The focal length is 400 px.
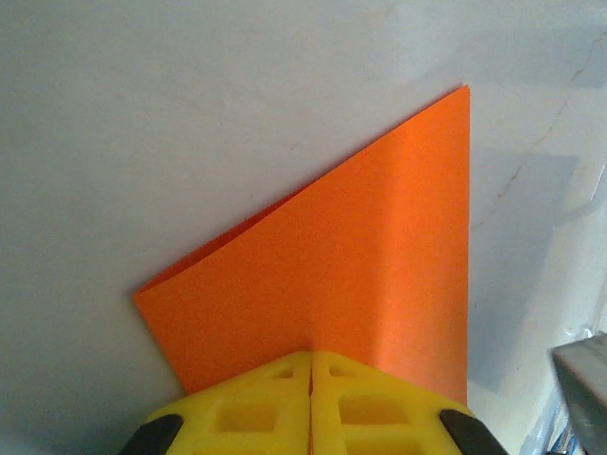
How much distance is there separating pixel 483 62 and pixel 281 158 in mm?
73

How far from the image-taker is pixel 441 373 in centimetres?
14.8

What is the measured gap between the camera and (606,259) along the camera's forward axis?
327 millimetres

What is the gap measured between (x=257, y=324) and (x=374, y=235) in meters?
0.036

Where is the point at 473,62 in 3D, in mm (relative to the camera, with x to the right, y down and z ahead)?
(45, -44, 104)

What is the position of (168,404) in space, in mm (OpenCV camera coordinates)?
(-24, 31, 69)

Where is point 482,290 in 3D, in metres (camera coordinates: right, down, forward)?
(0.071, 0.025, 0.156)

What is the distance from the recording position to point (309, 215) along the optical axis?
80 millimetres

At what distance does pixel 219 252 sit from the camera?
0.068 metres

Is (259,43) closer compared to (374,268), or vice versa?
(259,43)

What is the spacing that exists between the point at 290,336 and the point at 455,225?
66 millimetres

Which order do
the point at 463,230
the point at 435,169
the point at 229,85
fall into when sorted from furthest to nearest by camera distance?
the point at 463,230 > the point at 435,169 > the point at 229,85

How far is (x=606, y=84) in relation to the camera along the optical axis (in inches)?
7.45

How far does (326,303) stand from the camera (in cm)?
9.2

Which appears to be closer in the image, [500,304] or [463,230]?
[463,230]

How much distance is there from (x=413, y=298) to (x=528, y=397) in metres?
0.223

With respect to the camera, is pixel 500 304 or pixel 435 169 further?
pixel 500 304

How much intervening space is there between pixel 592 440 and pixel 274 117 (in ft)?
0.430

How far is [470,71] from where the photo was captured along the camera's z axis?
10.5cm

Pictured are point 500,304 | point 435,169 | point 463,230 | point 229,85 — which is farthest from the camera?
point 500,304

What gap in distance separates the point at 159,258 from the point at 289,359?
0.038 meters

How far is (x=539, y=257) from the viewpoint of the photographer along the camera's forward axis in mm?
196

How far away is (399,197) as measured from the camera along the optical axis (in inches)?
3.88
